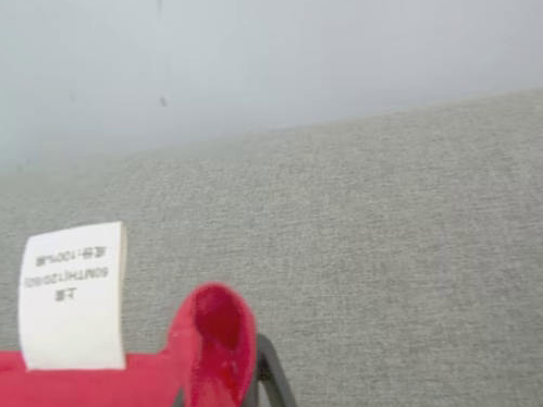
Along the camera's optical axis, how much farther is the spot at (x=372, y=51) than the spot at (x=509, y=362)? Answer in meters.
Looks like 0.357 meters.

Is the spot at (x=504, y=184) nearer the camera than the spot at (x=44, y=149) is? Yes or no?
yes

From this vantage point, how far off is the spot at (x=458, y=264)? Answer in meters.
0.193 meters from the camera.

